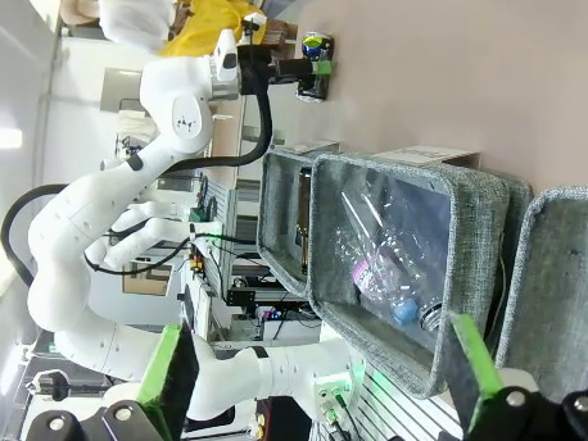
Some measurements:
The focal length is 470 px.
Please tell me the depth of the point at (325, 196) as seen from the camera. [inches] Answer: 24.9
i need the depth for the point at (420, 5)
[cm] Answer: 57.3
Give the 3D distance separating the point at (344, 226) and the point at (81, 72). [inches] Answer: 226.7
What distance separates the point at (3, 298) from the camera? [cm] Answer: 374.6
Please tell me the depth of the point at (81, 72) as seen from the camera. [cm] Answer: 533.0
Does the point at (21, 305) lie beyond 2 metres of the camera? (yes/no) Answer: Yes
